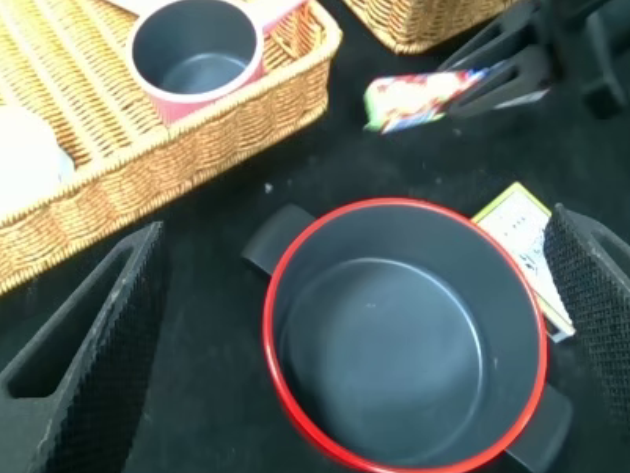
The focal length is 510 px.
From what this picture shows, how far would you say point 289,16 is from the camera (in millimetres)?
370

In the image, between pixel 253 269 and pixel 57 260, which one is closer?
pixel 253 269

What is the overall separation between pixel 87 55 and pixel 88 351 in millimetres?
379

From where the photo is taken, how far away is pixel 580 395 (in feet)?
1.03

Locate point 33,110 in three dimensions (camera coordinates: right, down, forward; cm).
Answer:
(-20.4, -9.1, 36.8)

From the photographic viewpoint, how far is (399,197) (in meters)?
0.37

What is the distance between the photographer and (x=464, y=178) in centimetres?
38.0

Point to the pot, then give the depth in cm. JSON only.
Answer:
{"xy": [406, 338], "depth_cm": 31.8}

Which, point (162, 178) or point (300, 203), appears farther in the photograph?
point (300, 203)

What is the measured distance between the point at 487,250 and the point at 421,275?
0.06 m

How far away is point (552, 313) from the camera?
1.055 ft

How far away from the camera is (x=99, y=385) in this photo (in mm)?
80

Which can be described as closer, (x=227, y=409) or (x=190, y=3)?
(x=227, y=409)

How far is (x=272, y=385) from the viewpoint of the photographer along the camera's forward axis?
303 mm

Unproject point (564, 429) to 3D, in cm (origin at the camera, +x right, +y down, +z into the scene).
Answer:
(12.4, 9.6, 24.8)

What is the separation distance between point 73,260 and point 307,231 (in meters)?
0.16

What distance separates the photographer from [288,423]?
293mm

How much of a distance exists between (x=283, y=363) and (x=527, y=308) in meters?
0.14
